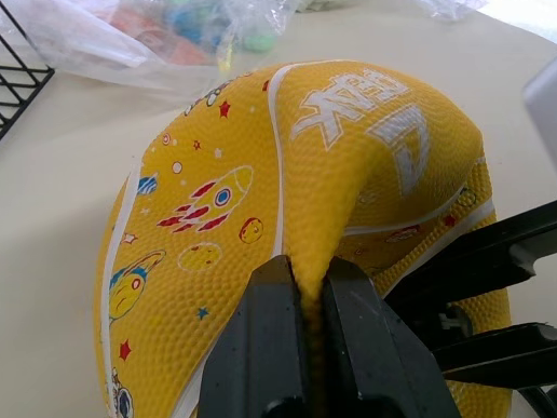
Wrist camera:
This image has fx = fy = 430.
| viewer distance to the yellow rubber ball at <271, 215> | 10.5 centimetres |
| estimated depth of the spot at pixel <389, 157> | 9.3 centimetres |
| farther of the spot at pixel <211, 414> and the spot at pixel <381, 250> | The spot at pixel <381, 250> |
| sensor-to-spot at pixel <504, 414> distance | 14.4 centimetres |
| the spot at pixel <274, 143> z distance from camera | 11.1 centimetres |
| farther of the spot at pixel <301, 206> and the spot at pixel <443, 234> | The spot at pixel <443, 234> |
